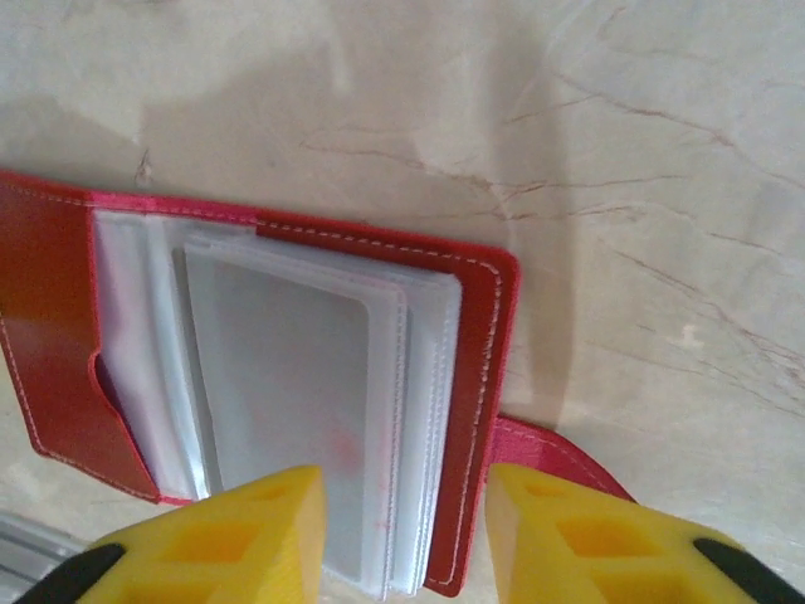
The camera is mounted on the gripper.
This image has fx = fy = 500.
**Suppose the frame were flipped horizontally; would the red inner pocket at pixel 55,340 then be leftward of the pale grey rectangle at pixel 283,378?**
no

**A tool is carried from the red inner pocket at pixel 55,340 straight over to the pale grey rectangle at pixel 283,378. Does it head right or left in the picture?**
right

